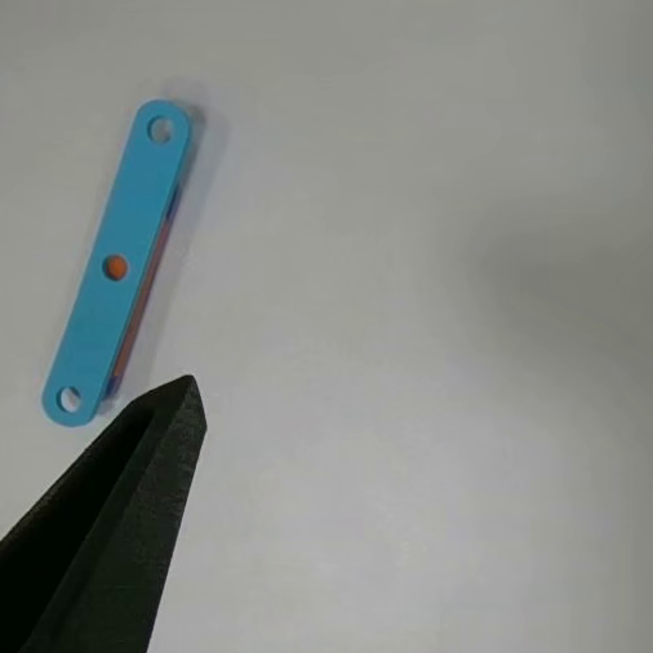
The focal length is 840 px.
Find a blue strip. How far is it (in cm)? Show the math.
Location: (151, 160)
Edge pixels: (67, 425), (173, 104)
Apparent size = sqrt((173 - 67)**2 + (425 - 104)**2) = 338 px
Actual size ~ 11.8 cm
Distance from the camera = focal length * actual size / apparent size = 840 * 11.8 / 338 = 29.3 cm
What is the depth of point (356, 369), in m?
0.30
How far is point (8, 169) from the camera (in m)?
0.31
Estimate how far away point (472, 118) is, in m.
0.29
